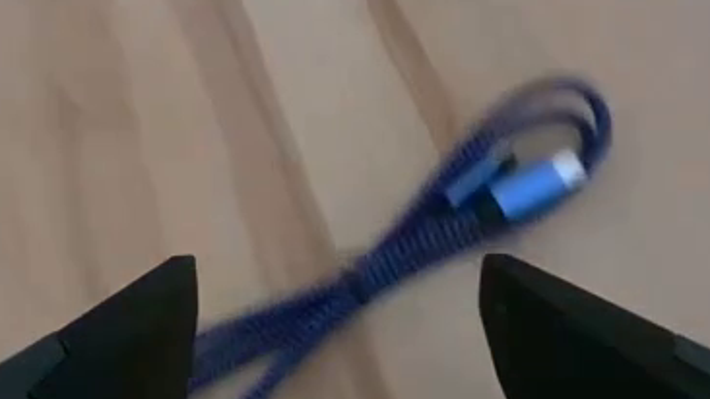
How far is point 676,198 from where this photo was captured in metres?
0.177

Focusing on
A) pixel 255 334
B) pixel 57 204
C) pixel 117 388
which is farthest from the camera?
pixel 57 204

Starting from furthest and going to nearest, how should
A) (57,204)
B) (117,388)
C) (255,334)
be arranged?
(57,204) → (255,334) → (117,388)

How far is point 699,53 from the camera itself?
0.620 ft

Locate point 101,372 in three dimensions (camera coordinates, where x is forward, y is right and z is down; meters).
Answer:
(0.062, -0.026, 0.018)

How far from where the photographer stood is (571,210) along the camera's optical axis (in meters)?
0.178

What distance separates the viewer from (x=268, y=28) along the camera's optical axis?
20.8 cm

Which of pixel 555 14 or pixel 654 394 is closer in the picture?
pixel 654 394

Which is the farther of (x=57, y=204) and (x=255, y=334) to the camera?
(x=57, y=204)

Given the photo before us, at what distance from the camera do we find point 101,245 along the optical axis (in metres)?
0.189

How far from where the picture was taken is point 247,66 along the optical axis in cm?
20.4

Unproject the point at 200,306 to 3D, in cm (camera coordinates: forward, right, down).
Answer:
(18.0, -4.6, 3.2)

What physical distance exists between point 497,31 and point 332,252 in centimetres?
8.6

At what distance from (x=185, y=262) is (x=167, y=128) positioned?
111 mm

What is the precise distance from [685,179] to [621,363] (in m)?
0.123

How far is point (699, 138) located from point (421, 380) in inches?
3.94

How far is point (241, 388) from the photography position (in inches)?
6.74

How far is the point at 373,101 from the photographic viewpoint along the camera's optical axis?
0.640ft

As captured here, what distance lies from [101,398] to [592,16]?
182 millimetres

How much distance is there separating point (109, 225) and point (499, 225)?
0.117 m

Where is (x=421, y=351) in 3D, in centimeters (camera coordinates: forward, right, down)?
(17.1, 1.7, 4.0)

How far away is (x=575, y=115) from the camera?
18.5cm
